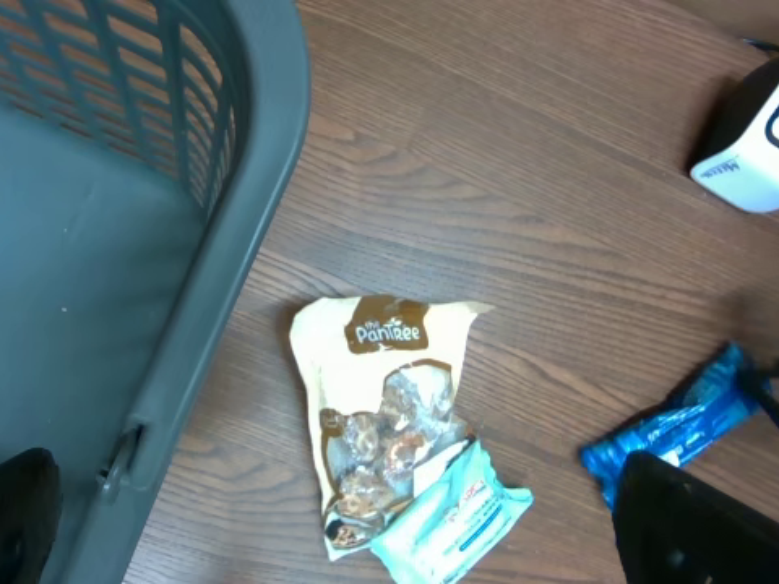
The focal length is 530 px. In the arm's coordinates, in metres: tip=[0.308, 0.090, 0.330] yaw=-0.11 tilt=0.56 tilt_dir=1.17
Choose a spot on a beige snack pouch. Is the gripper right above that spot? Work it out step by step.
Beige snack pouch: pixel (377, 343)
Going straight down, the gripper lands at: (254, 365)
Error right in the image ≈ 0.090 m
Error up in the image ≈ 0.020 m
Image right, in the arm's axes = (cos(yaw), sin(yaw)) = (cos(-0.11), sin(-0.11)) = (0.994, -0.110)
Image up, in the arm's axes = (-sin(yaw), cos(yaw)) = (0.110, 0.994)
Move = error right × image right + error up × image up = 0.090 × (0.994, -0.110) + 0.020 × (0.110, 0.994) = (0.092, 0.010) m
Target = tip + move = (0.308, 0.090) + (0.092, 0.010) = (0.400, 0.100) m
Length of the move = √(0.092² + 0.010²) = 0.093 m
Lined up (within 0.02 m)? 0.093 ≥ 0.02, so no
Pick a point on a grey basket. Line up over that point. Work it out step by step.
Grey basket: pixel (55, 138)
Going straight down, the gripper lands at: (254, 365)
Error right in the image ≈ -0.151 m
Error up in the image ≈ 0.168 m
Image right, in the arm's axes = (cos(yaw), sin(yaw)) = (cos(-0.11), sin(-0.11)) = (0.994, -0.110)
Image up, in the arm's axes = (-sin(yaw), cos(yaw)) = (0.110, 0.994)
Move = error right × image right + error up × image up = -0.151 × (0.994, -0.110) + 0.168 × (0.110, 0.994) = (-0.132, 0.184) m
Target = tip + move = (0.308, 0.090) + (-0.132, 0.184) = (0.176, 0.274) m
Length of the move = √((-0.132)² + 0.184²) = 0.226 m
Lined up to begin with (within 0.02 m)? 0.226 ≥ 0.02, so no
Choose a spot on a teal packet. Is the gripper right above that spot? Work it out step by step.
Teal packet: pixel (463, 513)
Going straight down, the gripper lands at: (254, 365)
Error right in the image ≈ 0.161 m
Error up in the image ≈ -0.112 m
Image right, in the arm's axes = (cos(yaw), sin(yaw)) = (cos(-0.11), sin(-0.11)) = (0.994, -0.110)
Image up, in the arm's axes = (-sin(yaw), cos(yaw)) = (0.110, 0.994)
Move = error right × image right + error up × image up = 0.161 × (0.994, -0.110) + (-0.112) × (0.110, 0.994) = (0.148, -0.129) m
Target = tip + move = (0.308, 0.090) + (0.148, -0.129) = (0.456, -0.039) m
Length of the move = √(0.148² + (-0.129)²) = 0.196 m
Lined up (within 0.02 m)? 0.196 ≥ 0.02, so no
